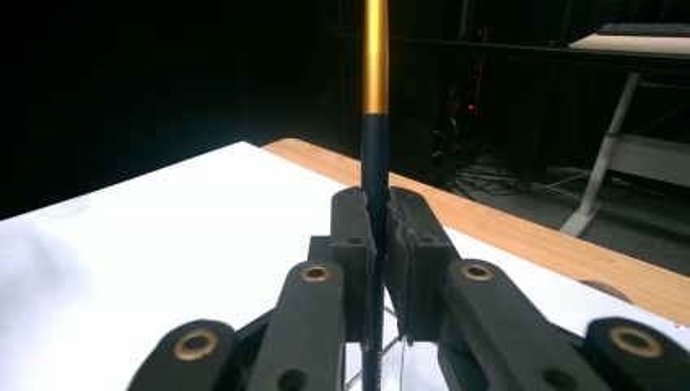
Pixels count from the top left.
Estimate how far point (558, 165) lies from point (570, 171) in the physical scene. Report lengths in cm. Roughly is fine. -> 6
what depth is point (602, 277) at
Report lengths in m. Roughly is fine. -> 0.33
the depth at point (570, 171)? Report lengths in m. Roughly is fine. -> 1.82
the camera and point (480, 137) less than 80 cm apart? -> no
